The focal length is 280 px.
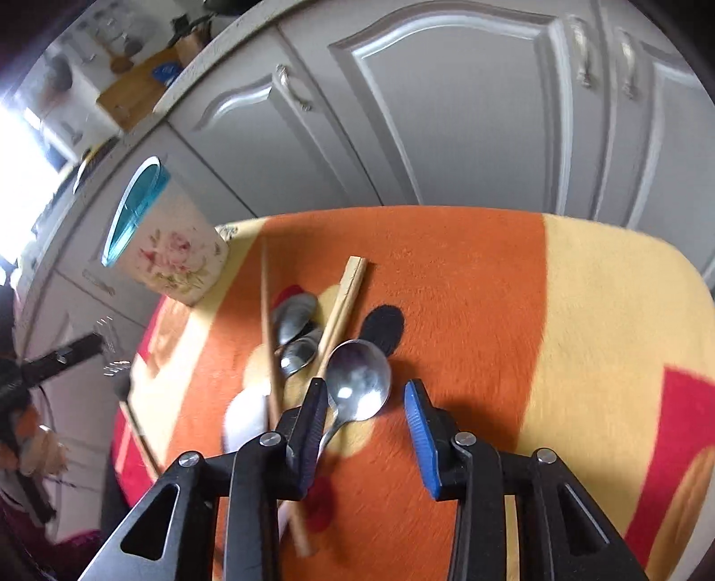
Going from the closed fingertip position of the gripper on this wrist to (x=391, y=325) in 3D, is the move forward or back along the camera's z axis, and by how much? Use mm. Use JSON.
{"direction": "forward", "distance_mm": 30}

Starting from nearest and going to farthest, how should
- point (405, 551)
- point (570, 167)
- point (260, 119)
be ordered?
point (405, 551) → point (570, 167) → point (260, 119)

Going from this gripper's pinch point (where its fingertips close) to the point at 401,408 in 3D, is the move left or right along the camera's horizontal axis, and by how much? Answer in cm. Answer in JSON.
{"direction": "right", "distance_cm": 2.0}

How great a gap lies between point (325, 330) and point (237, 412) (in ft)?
0.287

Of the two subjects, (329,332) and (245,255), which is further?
(245,255)

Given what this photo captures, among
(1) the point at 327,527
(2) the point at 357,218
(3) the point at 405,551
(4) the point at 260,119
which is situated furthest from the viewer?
(4) the point at 260,119

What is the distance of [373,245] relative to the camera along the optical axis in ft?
0.635

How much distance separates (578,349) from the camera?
107mm

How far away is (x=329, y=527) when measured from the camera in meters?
0.117

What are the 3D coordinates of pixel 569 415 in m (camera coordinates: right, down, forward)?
(0.099, 0.047, 0.097)

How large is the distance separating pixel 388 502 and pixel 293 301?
0.147 meters

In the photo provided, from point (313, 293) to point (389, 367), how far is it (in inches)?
3.47

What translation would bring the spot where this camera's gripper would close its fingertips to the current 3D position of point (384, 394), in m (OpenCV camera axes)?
(0.011, 0.002, 0.003)

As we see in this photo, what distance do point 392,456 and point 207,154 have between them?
80.0 centimetres

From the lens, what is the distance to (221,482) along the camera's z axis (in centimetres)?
6.4

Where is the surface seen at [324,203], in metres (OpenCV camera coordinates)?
(-0.089, -0.283, 0.645)

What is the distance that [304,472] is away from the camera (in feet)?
0.237

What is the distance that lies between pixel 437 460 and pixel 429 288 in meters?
0.107

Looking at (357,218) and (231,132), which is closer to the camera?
(357,218)

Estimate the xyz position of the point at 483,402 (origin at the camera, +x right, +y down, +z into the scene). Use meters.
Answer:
(0.060, 0.041, 0.119)

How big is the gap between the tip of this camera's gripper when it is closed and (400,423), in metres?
0.026

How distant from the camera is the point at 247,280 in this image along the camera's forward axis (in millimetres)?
241

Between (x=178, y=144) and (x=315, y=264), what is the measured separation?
0.687 meters

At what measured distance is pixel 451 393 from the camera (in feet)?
0.420

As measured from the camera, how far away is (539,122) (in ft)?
0.840

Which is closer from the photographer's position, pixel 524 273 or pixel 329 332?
pixel 524 273

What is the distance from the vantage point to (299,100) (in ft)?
1.190
